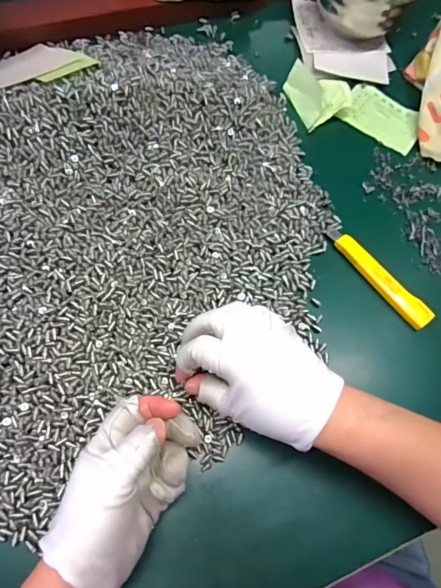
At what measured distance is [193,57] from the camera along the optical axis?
1.543 ft

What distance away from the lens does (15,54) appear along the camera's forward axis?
0.46 meters

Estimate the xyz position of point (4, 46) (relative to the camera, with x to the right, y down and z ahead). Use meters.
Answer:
(-0.244, -0.273, 0.466)

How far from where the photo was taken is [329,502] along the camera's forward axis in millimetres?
292

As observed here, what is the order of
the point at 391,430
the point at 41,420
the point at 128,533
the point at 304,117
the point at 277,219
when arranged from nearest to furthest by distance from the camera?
the point at 128,533, the point at 391,430, the point at 41,420, the point at 277,219, the point at 304,117

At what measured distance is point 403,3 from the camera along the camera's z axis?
18.95 inches

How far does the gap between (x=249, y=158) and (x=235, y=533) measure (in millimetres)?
358

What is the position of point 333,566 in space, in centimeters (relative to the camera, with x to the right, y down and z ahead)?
(8.6, 20.8, 27.5)

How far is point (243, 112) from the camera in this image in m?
0.44

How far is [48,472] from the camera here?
0.896 feet

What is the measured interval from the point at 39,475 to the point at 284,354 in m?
0.21

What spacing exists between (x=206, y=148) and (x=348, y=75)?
0.21m

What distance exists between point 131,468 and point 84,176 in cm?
29.4

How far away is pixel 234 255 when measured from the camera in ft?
1.25

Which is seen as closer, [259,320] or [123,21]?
[259,320]

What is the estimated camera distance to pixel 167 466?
238 millimetres

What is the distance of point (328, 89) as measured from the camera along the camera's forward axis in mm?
463

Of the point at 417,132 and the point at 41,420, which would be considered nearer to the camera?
the point at 41,420

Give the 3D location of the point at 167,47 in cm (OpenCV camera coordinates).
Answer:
(-6.2, -27.5, 48.1)

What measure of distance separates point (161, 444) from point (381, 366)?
0.22 m

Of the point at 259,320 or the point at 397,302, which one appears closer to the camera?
the point at 259,320

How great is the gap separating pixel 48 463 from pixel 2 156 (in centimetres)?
28.0

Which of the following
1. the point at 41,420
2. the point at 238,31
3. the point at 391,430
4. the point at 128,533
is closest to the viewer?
the point at 128,533
